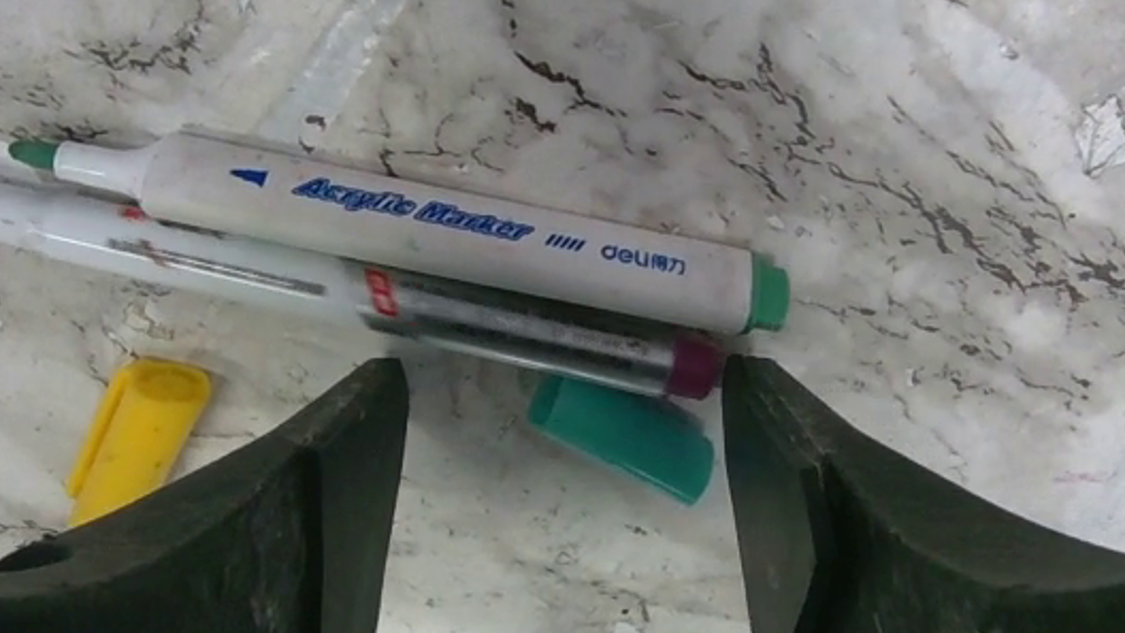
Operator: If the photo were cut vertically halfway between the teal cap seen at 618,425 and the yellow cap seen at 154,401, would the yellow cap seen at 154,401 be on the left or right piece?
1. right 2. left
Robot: 2
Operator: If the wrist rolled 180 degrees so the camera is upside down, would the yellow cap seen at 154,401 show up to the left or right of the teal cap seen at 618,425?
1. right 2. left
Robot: 1
